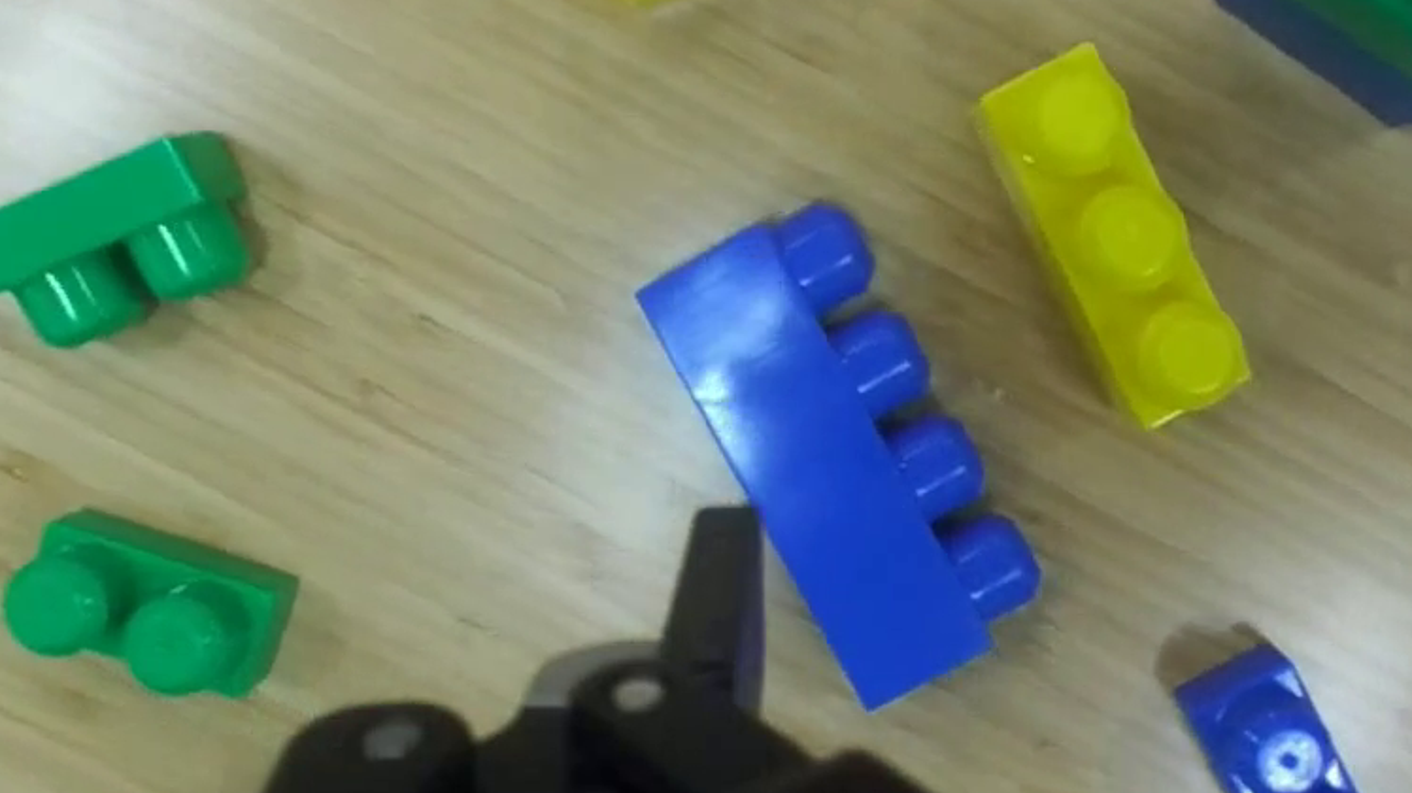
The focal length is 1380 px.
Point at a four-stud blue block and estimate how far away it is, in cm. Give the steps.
Location: (823, 465)
Endpoints: (733, 236), (967, 661)
Size in pixels = sqrt((967 - 733)^2 + (661 - 236)^2) = 485 px
Real size ≈ 12.6 cm
Distance from the camera = focal length * real size / size in pixels = 1380 * 12.6 / 485 = 35.9 cm
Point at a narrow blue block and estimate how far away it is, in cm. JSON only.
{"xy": [1277, 746], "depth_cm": 36.3}
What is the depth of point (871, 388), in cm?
36.1
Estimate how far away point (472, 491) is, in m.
0.385
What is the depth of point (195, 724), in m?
0.390
